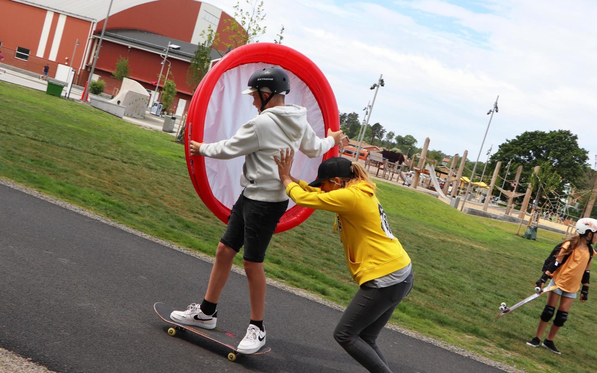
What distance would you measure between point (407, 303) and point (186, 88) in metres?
53.0

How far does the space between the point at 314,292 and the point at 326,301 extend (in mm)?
390

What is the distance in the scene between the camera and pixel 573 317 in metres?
10.3

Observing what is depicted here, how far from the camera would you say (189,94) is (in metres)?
57.2

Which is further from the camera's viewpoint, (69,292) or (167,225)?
(167,225)

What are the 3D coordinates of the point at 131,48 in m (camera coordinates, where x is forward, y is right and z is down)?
(57.41, -18.52, -15.27)

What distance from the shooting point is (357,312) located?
3.76m

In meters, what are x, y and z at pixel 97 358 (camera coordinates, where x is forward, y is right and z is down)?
(3.58, -1.39, 1.19)

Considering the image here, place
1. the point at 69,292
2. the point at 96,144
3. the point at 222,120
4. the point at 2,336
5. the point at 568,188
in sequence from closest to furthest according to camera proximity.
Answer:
the point at 2,336 → the point at 69,292 → the point at 222,120 → the point at 96,144 → the point at 568,188

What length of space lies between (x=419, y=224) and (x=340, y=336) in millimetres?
17757

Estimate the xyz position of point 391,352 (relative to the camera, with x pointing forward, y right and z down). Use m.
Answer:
(5.45, 0.97, 1.74)

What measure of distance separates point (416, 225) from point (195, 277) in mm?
15398

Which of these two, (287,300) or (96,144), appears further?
(96,144)

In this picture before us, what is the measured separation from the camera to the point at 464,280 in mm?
11281

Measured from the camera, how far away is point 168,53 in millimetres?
56188

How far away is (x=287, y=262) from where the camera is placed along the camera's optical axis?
8633 millimetres

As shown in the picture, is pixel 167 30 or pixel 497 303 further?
pixel 167 30

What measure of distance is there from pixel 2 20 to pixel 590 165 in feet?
261

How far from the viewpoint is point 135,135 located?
22.5 meters

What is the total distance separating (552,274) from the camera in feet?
24.5

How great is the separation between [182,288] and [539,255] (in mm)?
18319

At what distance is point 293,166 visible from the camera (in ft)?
19.7

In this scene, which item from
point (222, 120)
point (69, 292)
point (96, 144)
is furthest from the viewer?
point (96, 144)
